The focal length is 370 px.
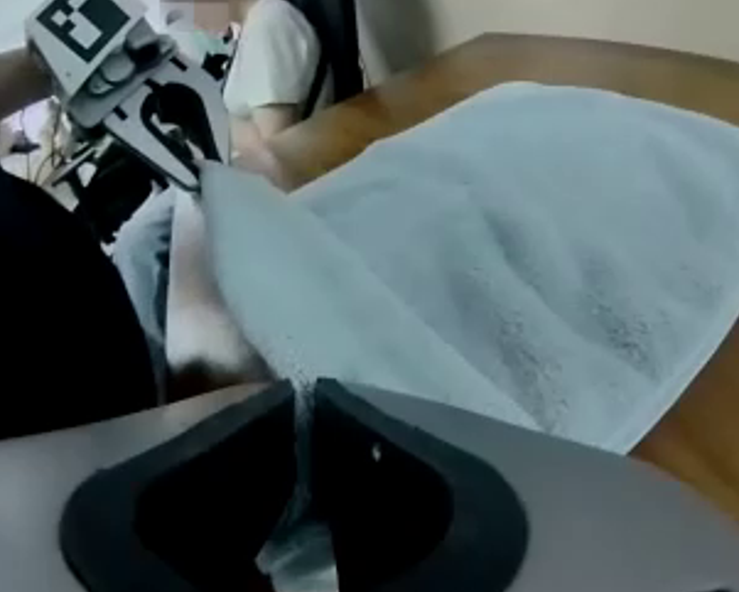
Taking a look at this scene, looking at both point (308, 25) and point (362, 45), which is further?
point (362, 45)

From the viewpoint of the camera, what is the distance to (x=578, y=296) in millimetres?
178

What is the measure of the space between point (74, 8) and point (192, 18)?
630 mm

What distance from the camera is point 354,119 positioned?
44.3 centimetres

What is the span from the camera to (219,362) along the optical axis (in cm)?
22.7

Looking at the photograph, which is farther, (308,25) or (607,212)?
(308,25)

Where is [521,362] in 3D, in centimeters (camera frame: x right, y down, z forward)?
(6.6, 3.0, 16.5)

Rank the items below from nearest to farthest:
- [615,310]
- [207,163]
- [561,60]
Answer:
1. [615,310]
2. [207,163]
3. [561,60]

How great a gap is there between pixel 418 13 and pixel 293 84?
0.323 metres

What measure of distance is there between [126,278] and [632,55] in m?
1.029

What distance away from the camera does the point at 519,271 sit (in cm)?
18.5

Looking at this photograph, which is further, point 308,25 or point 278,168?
point 308,25

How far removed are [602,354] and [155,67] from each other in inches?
13.85

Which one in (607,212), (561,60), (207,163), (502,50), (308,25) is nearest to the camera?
(607,212)

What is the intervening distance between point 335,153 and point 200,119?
0.544 ft

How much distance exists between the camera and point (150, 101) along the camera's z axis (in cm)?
23.8

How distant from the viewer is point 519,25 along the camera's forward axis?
47.9cm

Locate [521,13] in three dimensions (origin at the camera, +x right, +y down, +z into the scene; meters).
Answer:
(0.257, -0.414, 0.458)

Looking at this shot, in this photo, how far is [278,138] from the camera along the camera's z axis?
1.593 feet

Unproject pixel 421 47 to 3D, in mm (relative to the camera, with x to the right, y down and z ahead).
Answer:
(137, -549, 722)

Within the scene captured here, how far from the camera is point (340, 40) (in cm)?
58.0

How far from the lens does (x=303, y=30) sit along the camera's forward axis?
23.89 inches

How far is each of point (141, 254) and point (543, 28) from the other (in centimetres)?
91.6
